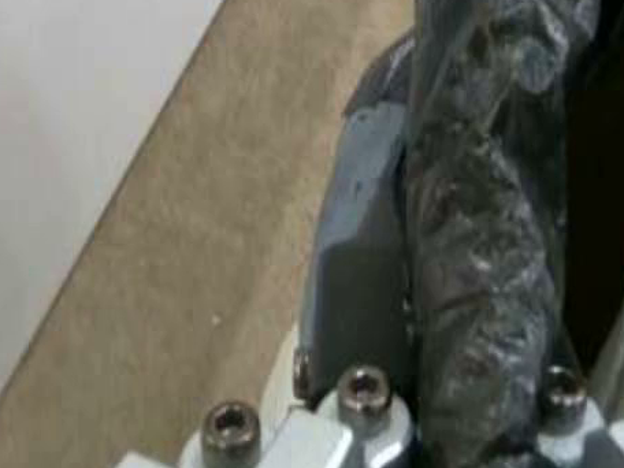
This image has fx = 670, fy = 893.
Q1. Depth-wise, the spot at pixel (234, 179) or the spot at pixel (66, 422): which comes first?
A1. It's the spot at pixel (66, 422).

Q2. So how far away from us is the spot at pixel (25, 144) in this picture?
A2. Depth: 47 cm.

Q3. Identify whichever of the spot at pixel (84, 448) and the spot at pixel (308, 4) lies farther from the camera.
A3. I think the spot at pixel (308, 4).

Q4. The spot at pixel (210, 372) closer than 30 cm to the lens?
A4. no

Q5. I need to know: is the spot at pixel (54, 277) over 29 cm from the camera?
A5. yes

Q6. Please give distance of the spot at pixel (234, 179) from the spot at pixel (54, 277).
A6. I'd say 17 cm.

